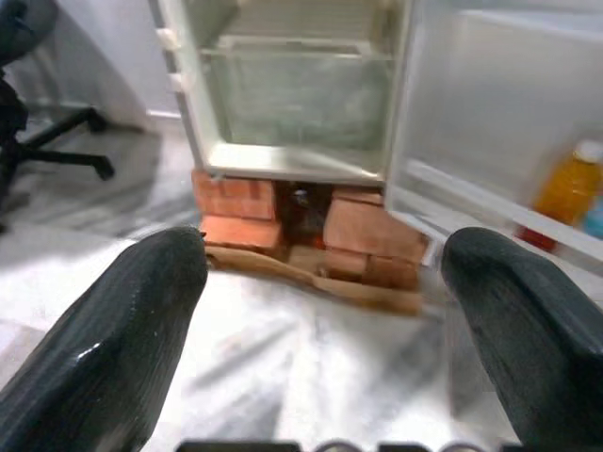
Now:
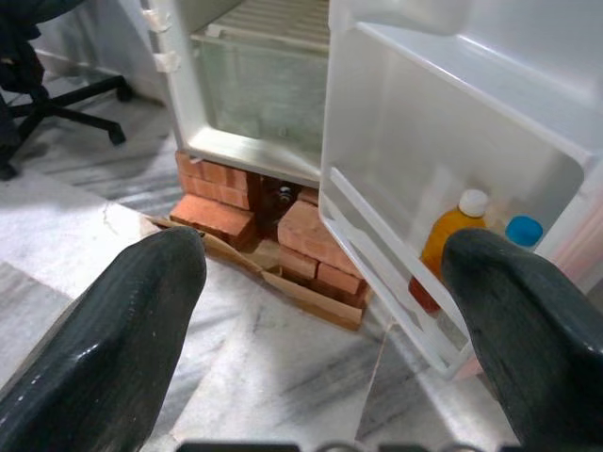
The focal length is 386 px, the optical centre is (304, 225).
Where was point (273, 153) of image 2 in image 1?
[298, 157]
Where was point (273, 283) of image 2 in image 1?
[323, 287]
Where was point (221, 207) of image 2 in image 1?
[246, 222]
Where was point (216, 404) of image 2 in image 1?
[305, 419]
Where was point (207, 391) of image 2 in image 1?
[292, 407]
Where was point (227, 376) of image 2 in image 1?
[307, 388]
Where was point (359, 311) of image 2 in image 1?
[416, 294]
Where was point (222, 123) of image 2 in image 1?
[238, 136]
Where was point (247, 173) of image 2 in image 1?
[272, 182]
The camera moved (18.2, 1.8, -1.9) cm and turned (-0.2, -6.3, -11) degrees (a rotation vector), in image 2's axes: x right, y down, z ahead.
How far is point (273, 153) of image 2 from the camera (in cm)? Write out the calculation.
Match in image 1: (298, 157)
Lens distortion: small
With the camera's turn undone = (298, 157) rotated by (0.2, 6.3, 11) degrees = (354, 159)
Parallax in x = 354 - 273 = 81 px
Pixels from centre = 354 - 304 = 50 px
Depth = (focal length * move right - pixels from centre * move ahead) / parallax = (386 * 18.2 - 50 * (-1.9)) / 81 = (7025.2 - (-95)) / 81 = 7120.2 / 81 = 87.9 cm
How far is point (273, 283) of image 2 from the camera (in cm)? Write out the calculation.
Match in image 1: (323, 287)
Lens distortion: small
With the camera's turn undone = (323, 287) rotated by (0.2, 6.3, 11) degrees = (353, 293)
Parallax in x = 353 - 273 = 80 px
Pixels from centre = 353 - 304 = 49 px
Depth = (focal length * move right - pixels from centre * move ahead) / parallax = (386 * 18.2 - 49 * (-1.9)) / 80 = (7025.2 - (-93.1)) / 80 = 7118.3 / 80 = 89.0 cm
